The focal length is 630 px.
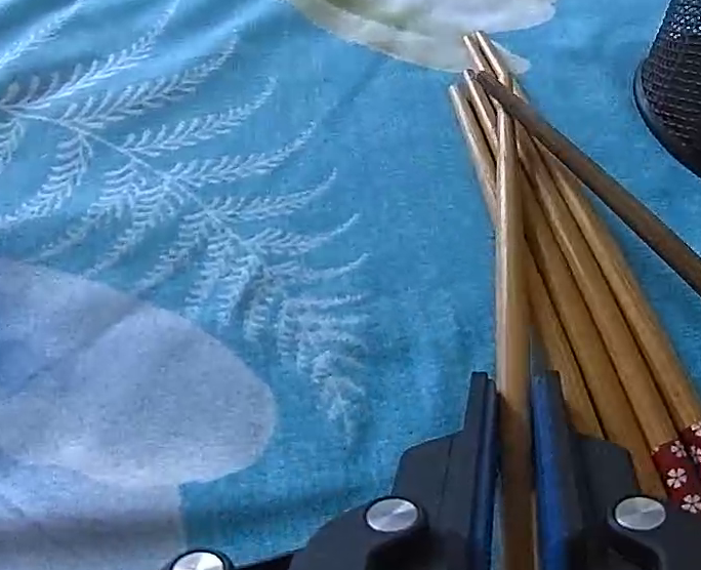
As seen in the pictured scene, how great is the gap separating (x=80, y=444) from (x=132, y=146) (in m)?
0.088

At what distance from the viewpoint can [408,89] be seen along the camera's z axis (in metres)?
0.185

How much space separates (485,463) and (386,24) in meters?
0.161

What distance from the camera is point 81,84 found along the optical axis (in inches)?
7.54

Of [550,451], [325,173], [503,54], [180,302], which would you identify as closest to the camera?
[550,451]

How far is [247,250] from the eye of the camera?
0.505 ft

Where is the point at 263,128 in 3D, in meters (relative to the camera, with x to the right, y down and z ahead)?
(-0.026, -0.044, 0.177)

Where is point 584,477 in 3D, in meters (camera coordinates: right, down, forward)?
(0.034, 0.030, 0.089)

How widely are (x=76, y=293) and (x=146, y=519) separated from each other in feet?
0.193

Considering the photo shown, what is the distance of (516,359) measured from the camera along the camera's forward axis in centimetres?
12.9

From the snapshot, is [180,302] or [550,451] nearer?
[550,451]

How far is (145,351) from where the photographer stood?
13.9cm

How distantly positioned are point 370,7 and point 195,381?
146 millimetres

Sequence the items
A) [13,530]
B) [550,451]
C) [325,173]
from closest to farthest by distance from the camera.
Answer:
[550,451] → [13,530] → [325,173]

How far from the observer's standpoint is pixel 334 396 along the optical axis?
0.436 feet

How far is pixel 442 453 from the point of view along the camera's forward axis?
0.100 meters

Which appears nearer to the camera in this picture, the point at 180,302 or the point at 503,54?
the point at 180,302

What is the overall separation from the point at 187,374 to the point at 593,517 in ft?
0.296

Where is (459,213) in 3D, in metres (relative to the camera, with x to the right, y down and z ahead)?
(0.028, -0.018, 0.159)

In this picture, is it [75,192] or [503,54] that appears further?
[503,54]

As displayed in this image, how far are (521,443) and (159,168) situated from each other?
0.119 m

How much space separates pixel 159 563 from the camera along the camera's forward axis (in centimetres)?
11.3

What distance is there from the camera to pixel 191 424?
0.424 feet
